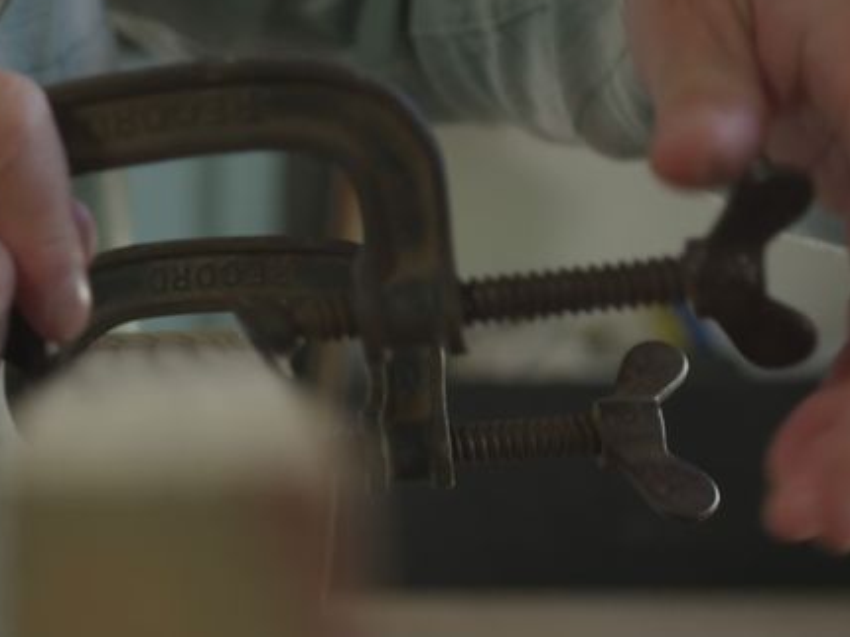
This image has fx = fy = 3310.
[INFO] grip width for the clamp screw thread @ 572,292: 0.3 in
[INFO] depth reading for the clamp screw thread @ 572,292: 23.1 in
